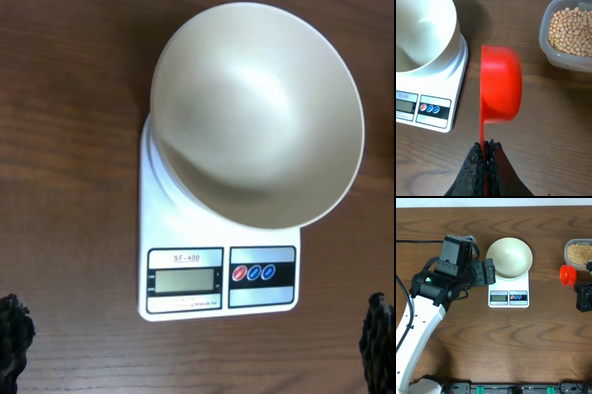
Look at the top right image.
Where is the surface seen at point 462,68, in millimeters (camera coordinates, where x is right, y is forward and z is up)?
(-62, 338, 56)

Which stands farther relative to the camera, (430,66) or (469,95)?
(469,95)

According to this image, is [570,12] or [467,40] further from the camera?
[467,40]

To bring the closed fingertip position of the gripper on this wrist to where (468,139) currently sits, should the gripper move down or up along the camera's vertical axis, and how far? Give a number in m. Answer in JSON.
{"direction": "down", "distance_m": 0.041}

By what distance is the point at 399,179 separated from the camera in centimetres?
32.5

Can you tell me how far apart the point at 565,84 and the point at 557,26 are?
100 millimetres

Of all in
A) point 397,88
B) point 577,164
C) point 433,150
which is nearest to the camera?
point 577,164

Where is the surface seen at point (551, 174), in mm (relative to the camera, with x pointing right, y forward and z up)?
(92, 290, -122)

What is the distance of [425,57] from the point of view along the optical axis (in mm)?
339

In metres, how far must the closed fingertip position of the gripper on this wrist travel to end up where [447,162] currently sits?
0.253

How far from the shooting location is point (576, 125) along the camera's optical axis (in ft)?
0.994

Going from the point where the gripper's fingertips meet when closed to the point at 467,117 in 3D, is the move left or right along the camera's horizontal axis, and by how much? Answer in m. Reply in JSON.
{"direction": "left", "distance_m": 0.043}

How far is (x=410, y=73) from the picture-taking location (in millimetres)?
264

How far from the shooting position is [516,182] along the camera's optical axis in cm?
6.3

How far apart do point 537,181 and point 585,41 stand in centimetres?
23.4

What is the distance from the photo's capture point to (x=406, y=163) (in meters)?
0.331

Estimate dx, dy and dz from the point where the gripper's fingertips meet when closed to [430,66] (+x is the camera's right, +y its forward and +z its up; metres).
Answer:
(-0.092, 0.173, 0.083)

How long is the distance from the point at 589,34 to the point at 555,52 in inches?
2.91

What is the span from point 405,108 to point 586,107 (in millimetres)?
334

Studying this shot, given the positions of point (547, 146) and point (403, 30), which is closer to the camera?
point (547, 146)

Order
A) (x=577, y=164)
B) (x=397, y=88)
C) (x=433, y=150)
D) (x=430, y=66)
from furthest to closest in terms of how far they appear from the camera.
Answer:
(x=397, y=88), (x=433, y=150), (x=577, y=164), (x=430, y=66)

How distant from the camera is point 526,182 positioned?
11.53 inches

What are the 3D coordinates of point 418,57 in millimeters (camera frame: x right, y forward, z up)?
(-151, 342, 81)

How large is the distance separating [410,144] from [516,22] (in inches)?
12.98

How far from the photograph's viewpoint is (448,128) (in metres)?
0.320

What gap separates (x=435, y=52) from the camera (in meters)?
0.337

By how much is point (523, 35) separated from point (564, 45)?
0.103 meters
